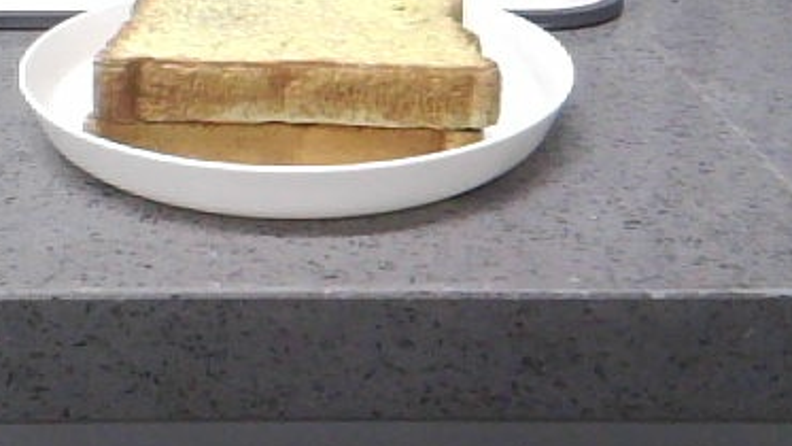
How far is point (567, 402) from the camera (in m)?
0.272
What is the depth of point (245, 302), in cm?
26.1
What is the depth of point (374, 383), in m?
0.269
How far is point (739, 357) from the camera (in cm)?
26.6
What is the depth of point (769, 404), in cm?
27.2
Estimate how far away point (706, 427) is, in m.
0.301
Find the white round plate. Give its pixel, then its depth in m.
(64, 64), 0.378 m
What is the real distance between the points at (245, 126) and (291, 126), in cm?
1.3
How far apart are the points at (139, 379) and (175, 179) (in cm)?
5.3
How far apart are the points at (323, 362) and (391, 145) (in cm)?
6.7
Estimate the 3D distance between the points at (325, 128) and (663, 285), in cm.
10.0
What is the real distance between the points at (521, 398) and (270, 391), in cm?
6.5
